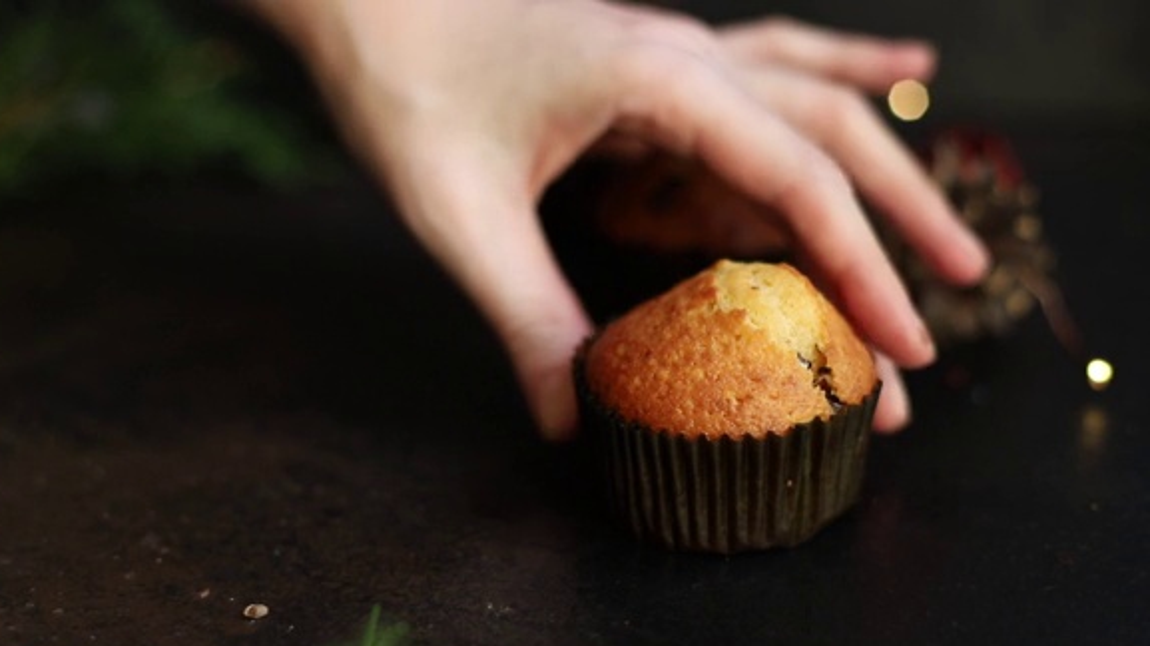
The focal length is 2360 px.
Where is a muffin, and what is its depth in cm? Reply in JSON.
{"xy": [730, 409], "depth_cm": 50.1}
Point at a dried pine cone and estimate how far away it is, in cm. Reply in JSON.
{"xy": [1001, 232], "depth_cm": 61.6}
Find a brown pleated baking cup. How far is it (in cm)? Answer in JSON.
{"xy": [730, 479], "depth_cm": 50.7}
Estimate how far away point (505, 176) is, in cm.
56.9
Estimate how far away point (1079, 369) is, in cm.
60.1
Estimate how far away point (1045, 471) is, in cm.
55.0
